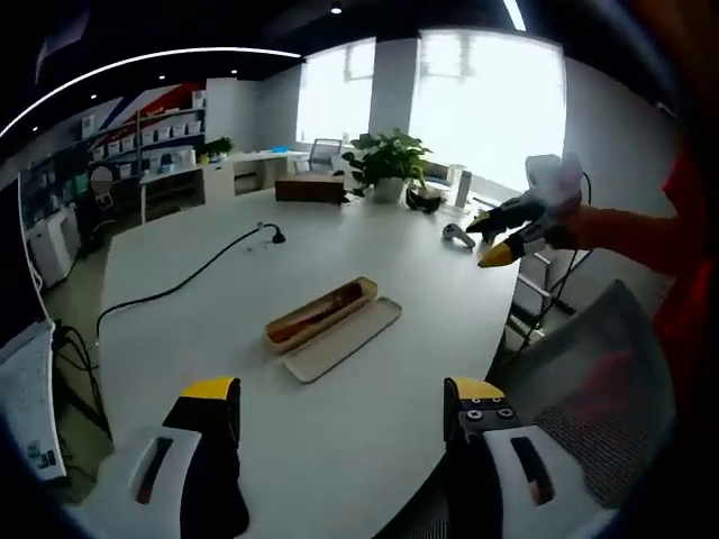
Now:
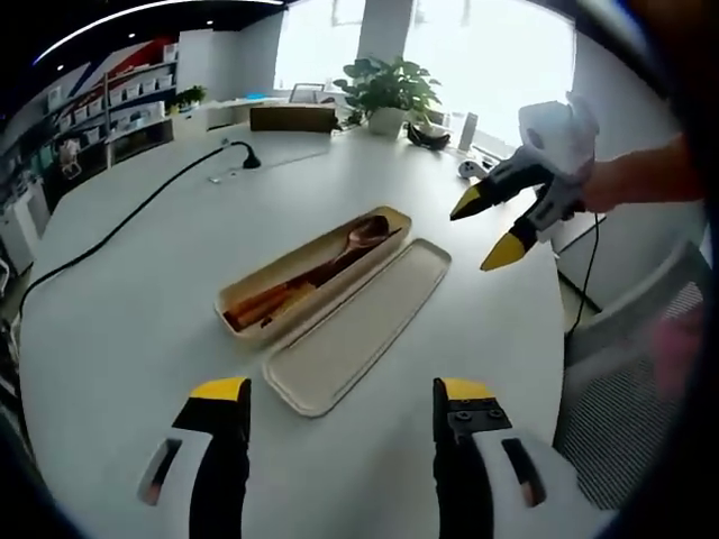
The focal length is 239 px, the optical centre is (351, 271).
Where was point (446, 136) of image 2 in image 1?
[439, 197]
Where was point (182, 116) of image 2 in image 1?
[212, 166]
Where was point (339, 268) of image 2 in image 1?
[328, 315]
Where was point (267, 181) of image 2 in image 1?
[290, 251]
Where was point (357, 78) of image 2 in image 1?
[363, 149]
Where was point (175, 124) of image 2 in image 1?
[206, 173]
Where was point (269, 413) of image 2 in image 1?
[285, 380]
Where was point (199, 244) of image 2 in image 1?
[249, 297]
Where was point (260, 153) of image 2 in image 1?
[284, 229]
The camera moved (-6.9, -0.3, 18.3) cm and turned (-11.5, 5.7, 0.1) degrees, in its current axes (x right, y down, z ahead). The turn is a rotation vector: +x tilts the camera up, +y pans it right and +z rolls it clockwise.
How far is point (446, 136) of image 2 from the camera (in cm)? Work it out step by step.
Match in image 1: (439, 197)
Lens distortion: too large to triangulate
Depth by eye ~ 76.1 cm
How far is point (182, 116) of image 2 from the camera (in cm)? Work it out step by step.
Match in image 1: (212, 166)
Lens distortion: too large to triangulate
Depth by eye ~ 162.3 cm
